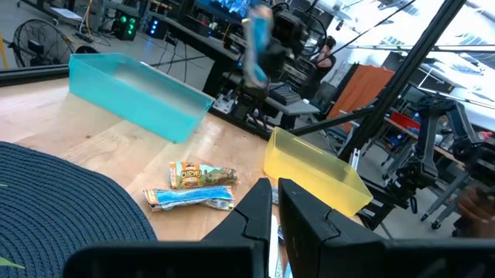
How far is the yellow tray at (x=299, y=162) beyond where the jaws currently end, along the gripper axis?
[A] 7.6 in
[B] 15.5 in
B
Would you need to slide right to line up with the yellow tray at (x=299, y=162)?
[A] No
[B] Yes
B
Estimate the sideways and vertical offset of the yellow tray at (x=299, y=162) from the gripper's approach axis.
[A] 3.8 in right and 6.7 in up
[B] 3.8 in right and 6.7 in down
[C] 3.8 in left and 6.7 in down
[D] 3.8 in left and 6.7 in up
B
